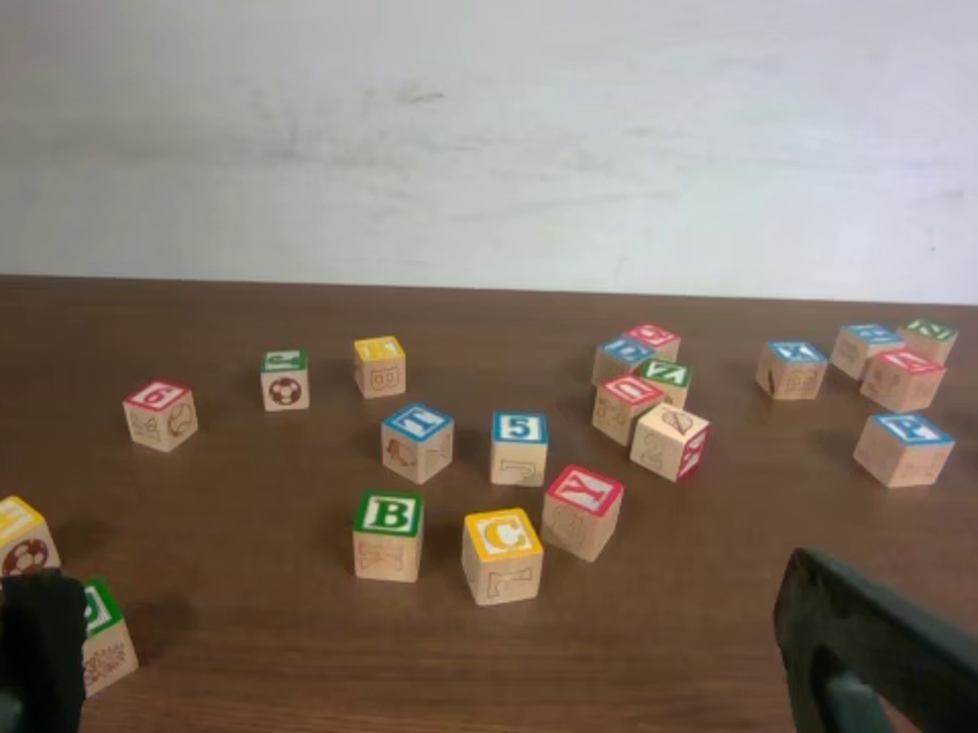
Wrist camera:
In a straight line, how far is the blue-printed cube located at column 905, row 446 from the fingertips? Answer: 38.6 cm away.
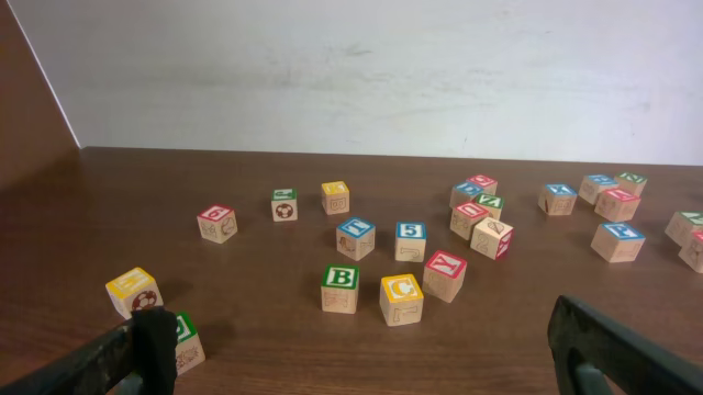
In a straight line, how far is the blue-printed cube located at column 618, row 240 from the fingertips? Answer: 38.6 cm away.
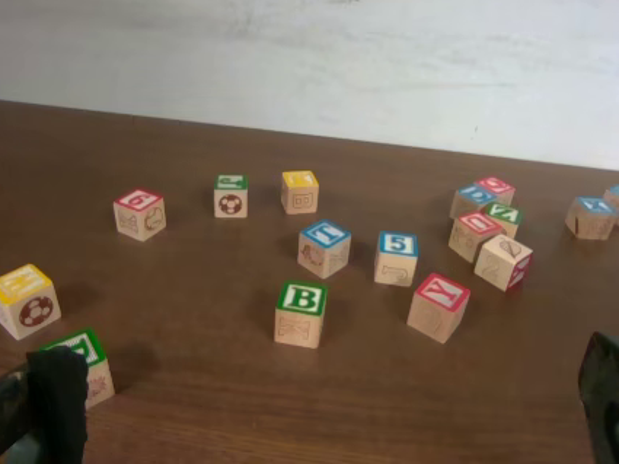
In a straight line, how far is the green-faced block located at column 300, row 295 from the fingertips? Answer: 22.6 cm away.
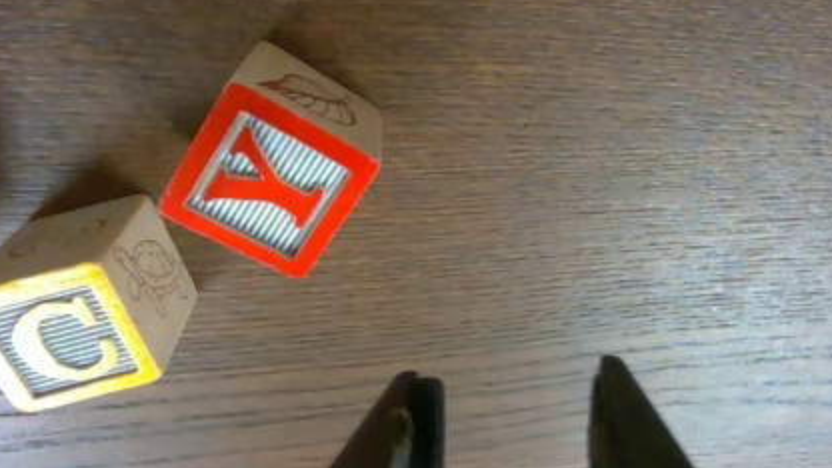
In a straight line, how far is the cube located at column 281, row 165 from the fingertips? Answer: 5.6 cm away.
